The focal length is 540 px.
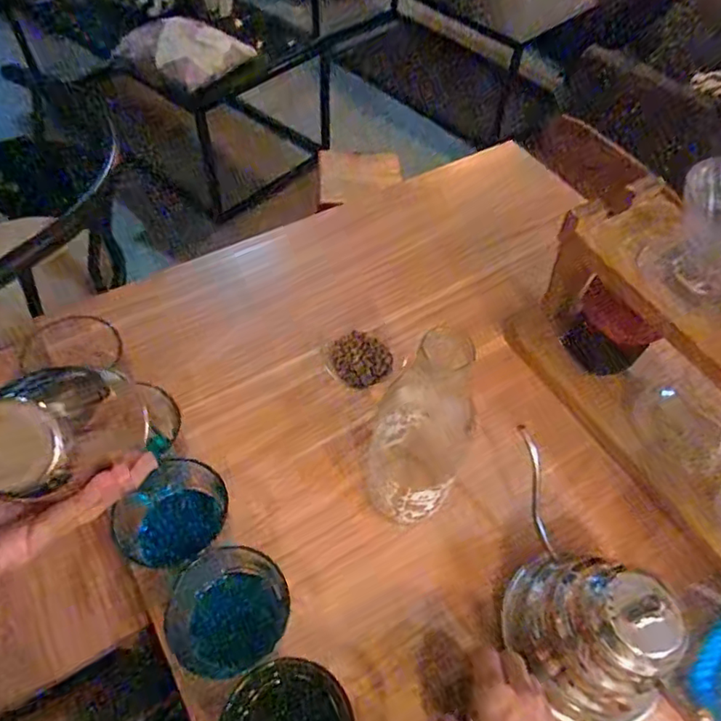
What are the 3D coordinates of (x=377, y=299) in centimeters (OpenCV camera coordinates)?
(2.3, -8.0, 72.0)

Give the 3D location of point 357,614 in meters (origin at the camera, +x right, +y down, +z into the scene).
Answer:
(-0.002, 0.244, 0.521)

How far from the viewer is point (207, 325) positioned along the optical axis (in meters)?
0.704

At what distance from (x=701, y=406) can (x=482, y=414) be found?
9.05 inches

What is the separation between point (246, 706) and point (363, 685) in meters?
0.147

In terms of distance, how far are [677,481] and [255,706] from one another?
1.526 ft

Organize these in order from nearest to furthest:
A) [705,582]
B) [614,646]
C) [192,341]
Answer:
[614,646] < [705,582] < [192,341]

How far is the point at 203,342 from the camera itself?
0.688 meters

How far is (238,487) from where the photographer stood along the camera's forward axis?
1.905 ft

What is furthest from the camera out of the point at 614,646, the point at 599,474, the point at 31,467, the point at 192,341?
the point at 192,341

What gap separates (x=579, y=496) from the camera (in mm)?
606

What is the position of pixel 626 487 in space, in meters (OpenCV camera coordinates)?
(0.292, 0.139, 0.596)

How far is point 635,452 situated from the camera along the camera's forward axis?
1.977ft

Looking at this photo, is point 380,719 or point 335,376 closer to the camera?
point 380,719

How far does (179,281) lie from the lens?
2.378 ft

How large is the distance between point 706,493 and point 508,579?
226 millimetres

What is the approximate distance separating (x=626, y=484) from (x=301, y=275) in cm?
47.3

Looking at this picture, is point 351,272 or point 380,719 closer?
point 380,719

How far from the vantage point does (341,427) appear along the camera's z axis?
2.063ft

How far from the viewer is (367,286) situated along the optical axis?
2.392 ft

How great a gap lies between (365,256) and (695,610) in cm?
54.4

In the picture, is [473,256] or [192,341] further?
[473,256]

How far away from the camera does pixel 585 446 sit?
62.6 centimetres
